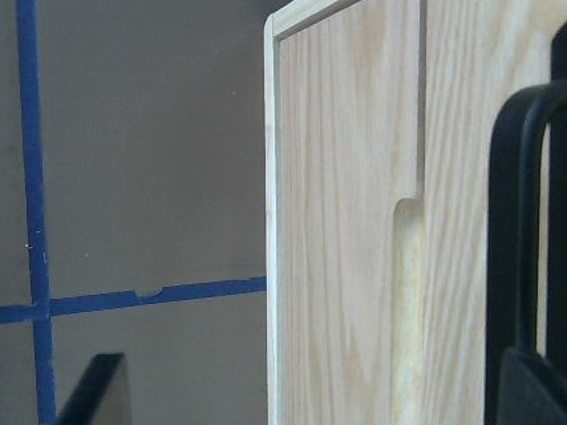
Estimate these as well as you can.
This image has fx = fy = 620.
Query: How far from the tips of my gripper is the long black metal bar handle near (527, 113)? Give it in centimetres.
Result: Approximately 8.4 centimetres
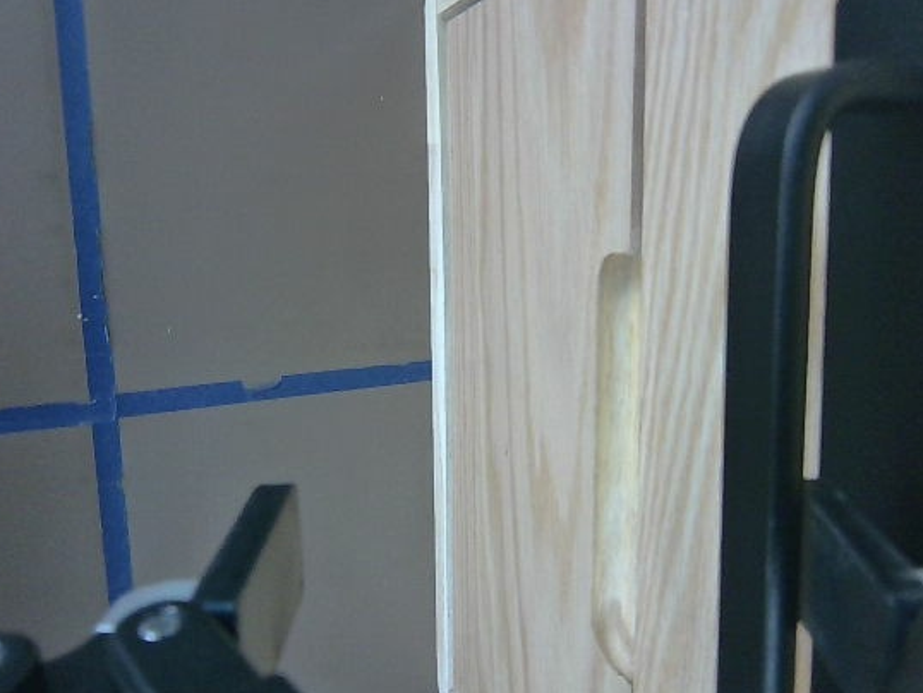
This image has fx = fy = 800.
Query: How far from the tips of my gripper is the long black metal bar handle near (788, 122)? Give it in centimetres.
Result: Approximately 8.5 centimetres
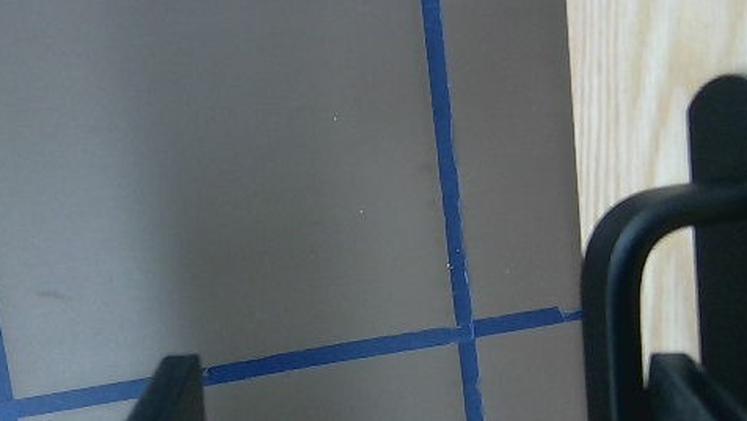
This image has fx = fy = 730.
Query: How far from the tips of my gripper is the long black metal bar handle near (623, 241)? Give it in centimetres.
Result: Approximately 5.1 centimetres
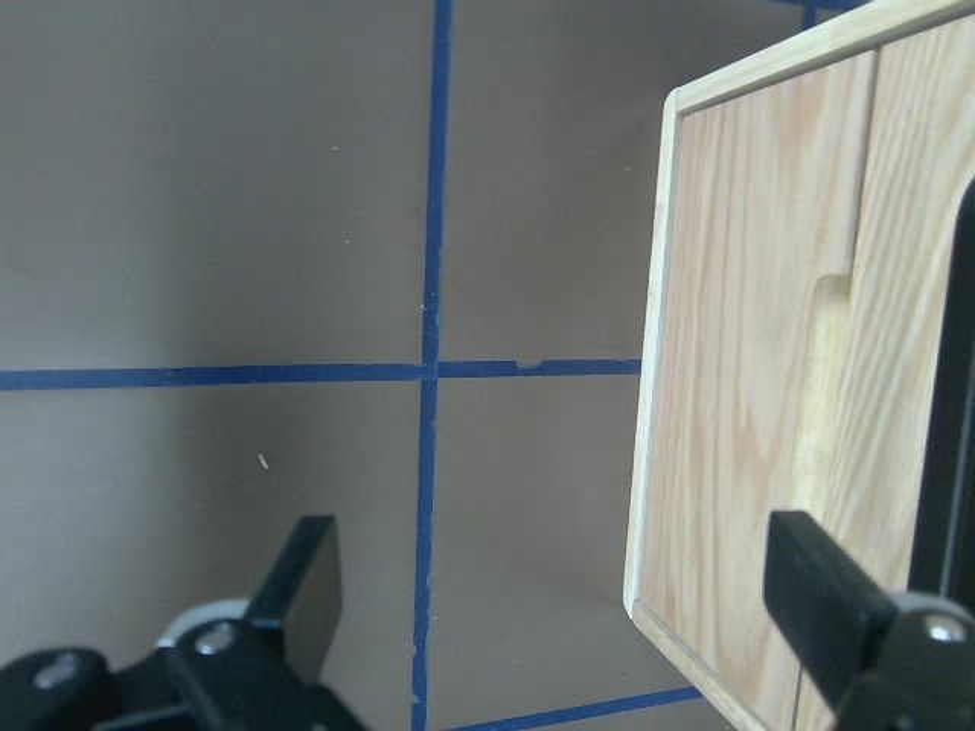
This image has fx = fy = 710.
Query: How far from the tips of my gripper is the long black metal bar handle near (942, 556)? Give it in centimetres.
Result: Approximately 13.3 centimetres
